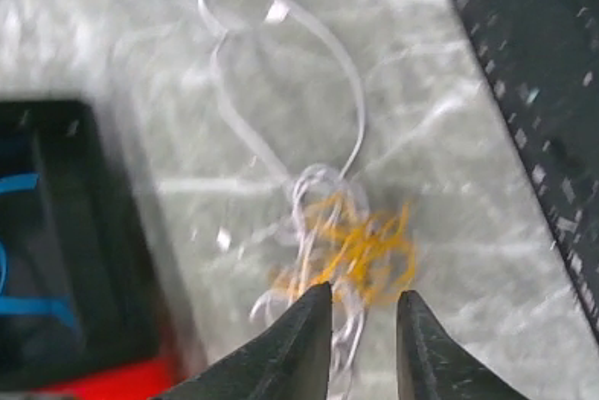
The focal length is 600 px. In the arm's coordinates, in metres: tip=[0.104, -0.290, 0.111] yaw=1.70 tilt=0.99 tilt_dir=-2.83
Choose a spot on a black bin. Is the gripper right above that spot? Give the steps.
Black bin: pixel (108, 245)
Where the gripper would land: (439, 296)
Gap right in the image: about -0.135 m
Gap up in the image: about 0.020 m
Image right, in the arm's axes = (cos(yaw), sin(yaw)) = (cos(1.70), sin(1.70)) = (-0.129, 0.992)
Image up, in the arm's axes = (-sin(yaw), cos(yaw)) = (-0.992, -0.129)
Move = gap right * image right + gap up * image up = -0.135 * (-0.129, 0.992) + 0.020 * (-0.992, -0.129) = (-0.002, -0.137) m
Target = tip + move = (0.104, -0.290) + (-0.002, -0.137) = (0.102, -0.427) m
Distance to move = sqrt((-0.002)^2 + (-0.137)^2) = 0.137 m
Lined up (within 0.02 m)? 0.137 >= 0.02, so no
